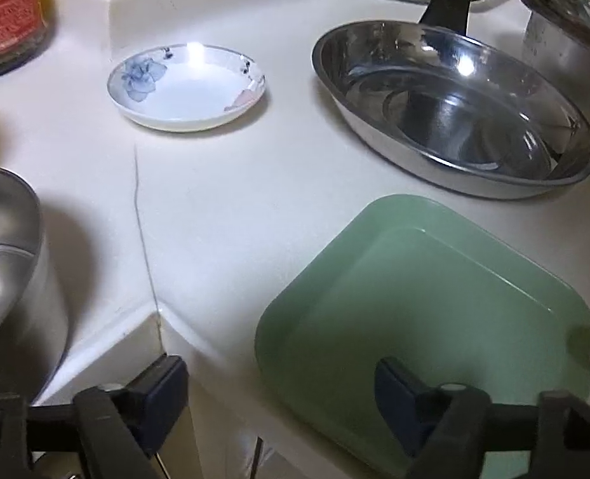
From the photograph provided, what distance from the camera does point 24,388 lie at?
0.476 ft

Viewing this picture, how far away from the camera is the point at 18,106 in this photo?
28.5cm

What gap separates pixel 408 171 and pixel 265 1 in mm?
265

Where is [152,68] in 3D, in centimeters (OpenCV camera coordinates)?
(-10.0, -12.1, 30.6)

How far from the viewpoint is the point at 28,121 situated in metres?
0.273

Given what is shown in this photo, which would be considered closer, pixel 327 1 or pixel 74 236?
pixel 74 236

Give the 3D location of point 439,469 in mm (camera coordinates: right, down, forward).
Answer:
(23, 37, 67)

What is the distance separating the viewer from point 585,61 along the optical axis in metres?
0.320

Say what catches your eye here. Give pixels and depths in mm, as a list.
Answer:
- green square plate [428,305]: 210 mm
- small flowered dish [187,86]: 313 mm
- steel pan [453,108]: 317 mm

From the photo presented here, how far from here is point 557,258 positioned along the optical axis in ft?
0.804

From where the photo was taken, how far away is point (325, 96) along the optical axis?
0.326 metres

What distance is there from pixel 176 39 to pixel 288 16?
12.3cm

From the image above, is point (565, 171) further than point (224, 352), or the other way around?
point (565, 171)

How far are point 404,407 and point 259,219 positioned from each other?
0.144m

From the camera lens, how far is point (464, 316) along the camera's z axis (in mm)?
208

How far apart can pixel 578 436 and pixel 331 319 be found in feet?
0.424

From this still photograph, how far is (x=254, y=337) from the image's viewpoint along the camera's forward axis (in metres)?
0.189

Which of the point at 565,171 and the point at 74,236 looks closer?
the point at 74,236
